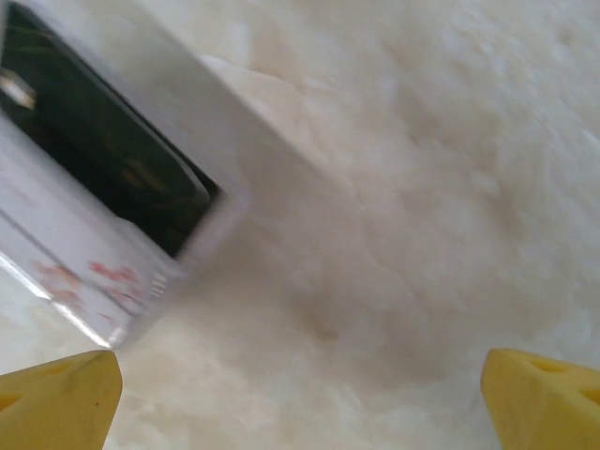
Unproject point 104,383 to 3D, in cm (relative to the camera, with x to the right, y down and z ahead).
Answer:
(-4.7, 3.7, 8.7)

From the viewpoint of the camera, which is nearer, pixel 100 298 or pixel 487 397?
pixel 487 397

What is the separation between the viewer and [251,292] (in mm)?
177

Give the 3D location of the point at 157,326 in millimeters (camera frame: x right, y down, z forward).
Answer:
(-64, 44, 165)

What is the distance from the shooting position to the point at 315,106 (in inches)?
7.83

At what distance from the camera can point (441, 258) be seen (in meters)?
0.204

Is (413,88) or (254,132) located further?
(413,88)

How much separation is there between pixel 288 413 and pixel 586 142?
0.252m

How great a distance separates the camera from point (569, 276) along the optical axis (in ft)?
0.732

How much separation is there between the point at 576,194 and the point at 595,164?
0.095ft

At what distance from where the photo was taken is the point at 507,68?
0.235 metres

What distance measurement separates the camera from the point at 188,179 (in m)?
0.117

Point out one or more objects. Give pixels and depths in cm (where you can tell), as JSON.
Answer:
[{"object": "pale card", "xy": [75, 253], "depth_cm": 12.8}, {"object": "black card", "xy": [103, 160], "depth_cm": 12.2}, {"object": "clear plastic tray", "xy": [211, 225]}]

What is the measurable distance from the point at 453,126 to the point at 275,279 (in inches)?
5.50

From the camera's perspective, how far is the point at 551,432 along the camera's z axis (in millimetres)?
70

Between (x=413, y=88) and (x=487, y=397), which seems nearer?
(x=487, y=397)

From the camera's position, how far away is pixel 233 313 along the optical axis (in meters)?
0.174

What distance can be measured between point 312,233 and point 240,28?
4.56 inches
